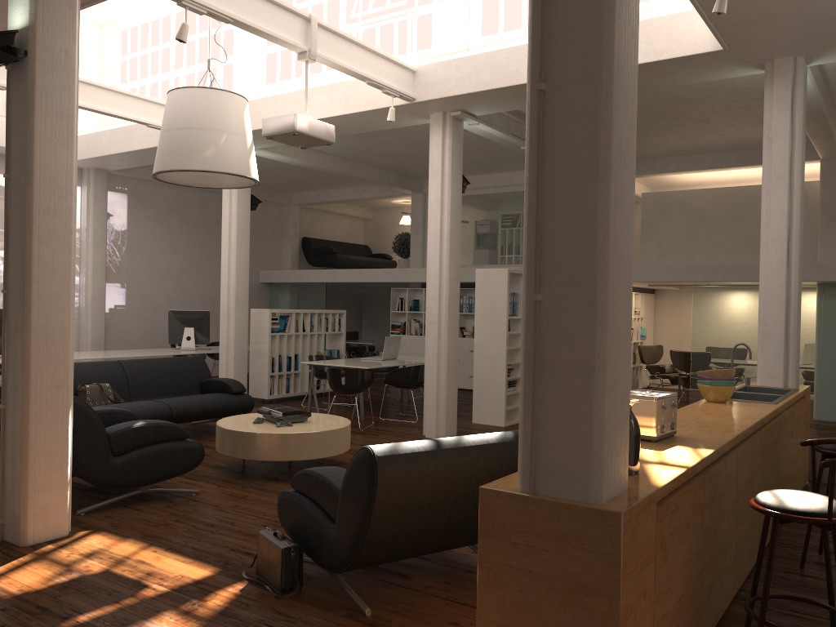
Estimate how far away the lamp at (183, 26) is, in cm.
725.4
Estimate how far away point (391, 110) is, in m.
10.127
